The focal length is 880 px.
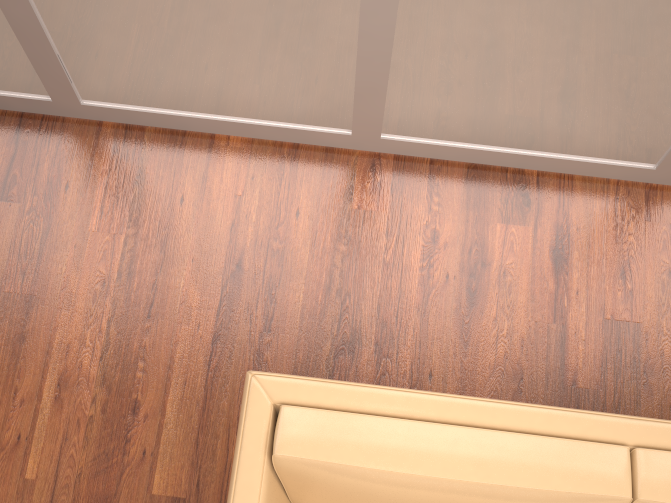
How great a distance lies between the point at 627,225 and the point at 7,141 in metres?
2.16

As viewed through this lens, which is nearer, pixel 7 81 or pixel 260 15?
pixel 260 15

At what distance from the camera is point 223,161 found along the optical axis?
3097 mm

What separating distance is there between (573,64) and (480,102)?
33 cm

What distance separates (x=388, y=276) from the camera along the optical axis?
295cm

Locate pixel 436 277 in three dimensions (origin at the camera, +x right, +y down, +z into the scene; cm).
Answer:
(34, 9, 296)

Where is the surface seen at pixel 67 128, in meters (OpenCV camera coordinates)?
(-0.94, -0.43, 3.13)

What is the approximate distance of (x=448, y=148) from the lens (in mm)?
3008

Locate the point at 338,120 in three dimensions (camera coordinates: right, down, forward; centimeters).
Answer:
(1, -43, 293)

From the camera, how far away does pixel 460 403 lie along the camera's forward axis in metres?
2.00

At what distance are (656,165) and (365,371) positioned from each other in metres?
1.18

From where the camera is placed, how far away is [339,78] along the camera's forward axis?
270 cm

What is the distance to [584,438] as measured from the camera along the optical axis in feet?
6.50

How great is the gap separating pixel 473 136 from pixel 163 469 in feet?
4.80

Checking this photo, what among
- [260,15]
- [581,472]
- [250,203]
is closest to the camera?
[581,472]

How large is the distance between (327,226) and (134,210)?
2.17 ft

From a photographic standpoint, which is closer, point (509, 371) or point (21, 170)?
point (509, 371)

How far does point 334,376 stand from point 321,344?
115 mm

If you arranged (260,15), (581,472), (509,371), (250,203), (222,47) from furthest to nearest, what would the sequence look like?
(250,203) → (509,371) → (222,47) → (260,15) → (581,472)

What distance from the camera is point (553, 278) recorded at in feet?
9.71

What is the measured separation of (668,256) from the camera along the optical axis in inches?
118

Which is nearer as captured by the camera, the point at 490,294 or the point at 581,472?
the point at 581,472

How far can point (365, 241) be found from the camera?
3.00 metres
